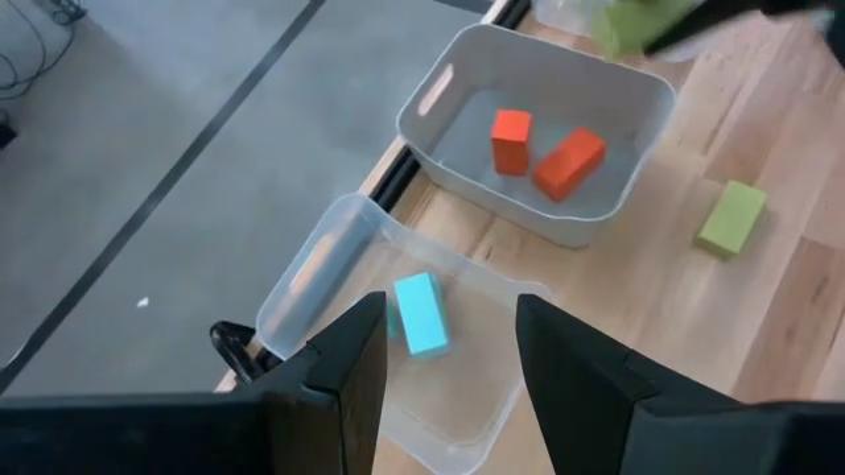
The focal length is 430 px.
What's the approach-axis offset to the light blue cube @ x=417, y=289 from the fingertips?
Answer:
205 mm
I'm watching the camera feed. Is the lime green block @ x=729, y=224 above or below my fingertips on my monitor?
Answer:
above
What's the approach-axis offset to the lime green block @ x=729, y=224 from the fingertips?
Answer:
226 mm
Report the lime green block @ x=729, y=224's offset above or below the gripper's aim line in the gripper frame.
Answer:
down by 47 mm
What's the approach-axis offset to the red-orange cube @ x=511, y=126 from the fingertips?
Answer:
274 mm
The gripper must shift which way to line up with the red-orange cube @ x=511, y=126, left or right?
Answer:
right
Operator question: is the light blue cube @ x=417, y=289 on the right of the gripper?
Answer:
no
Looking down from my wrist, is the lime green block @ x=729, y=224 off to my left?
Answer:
no
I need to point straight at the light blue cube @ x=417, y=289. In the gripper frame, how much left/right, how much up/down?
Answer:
left by 17 mm, then down by 94 mm
